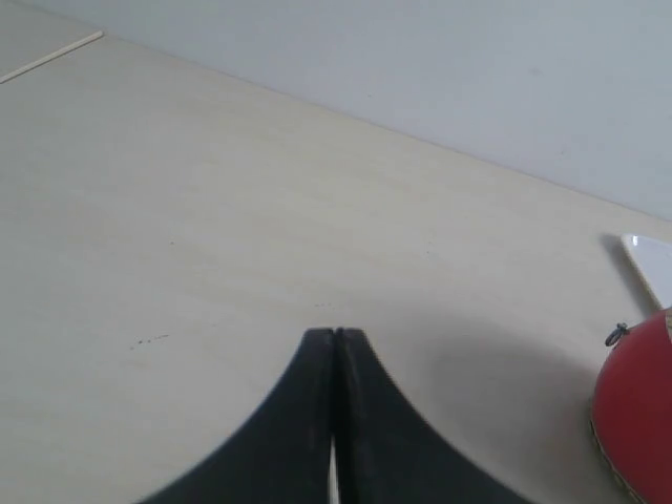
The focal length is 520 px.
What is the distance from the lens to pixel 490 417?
0.342 m

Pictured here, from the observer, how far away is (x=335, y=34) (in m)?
0.600

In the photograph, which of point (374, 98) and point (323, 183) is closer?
point (323, 183)

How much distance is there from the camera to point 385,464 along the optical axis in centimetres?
6.6

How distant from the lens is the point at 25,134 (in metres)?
0.443

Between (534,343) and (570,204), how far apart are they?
286 mm

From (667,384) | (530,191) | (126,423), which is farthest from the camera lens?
(530,191)

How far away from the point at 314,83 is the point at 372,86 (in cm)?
7.2

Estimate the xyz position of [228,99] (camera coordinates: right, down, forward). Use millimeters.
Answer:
(-124, -152, 608)

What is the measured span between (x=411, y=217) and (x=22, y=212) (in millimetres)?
329

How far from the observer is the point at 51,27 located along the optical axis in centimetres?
62.4

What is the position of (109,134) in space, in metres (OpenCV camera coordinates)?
(-0.207, -0.086, 0.480)

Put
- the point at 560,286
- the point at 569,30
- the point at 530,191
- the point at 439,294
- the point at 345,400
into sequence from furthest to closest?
the point at 530,191 → the point at 569,30 → the point at 560,286 → the point at 439,294 → the point at 345,400

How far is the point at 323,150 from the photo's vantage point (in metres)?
0.572

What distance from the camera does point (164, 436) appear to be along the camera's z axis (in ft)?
0.893

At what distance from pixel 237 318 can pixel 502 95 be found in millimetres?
431

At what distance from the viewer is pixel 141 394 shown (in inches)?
11.30

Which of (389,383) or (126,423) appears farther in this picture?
(126,423)

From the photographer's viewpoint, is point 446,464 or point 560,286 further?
point 560,286

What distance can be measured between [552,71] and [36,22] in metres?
0.608

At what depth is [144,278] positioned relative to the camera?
35.3 centimetres

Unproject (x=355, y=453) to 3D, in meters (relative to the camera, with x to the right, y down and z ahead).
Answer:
(0.003, 0.030, 0.071)

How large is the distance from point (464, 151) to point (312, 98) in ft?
0.676
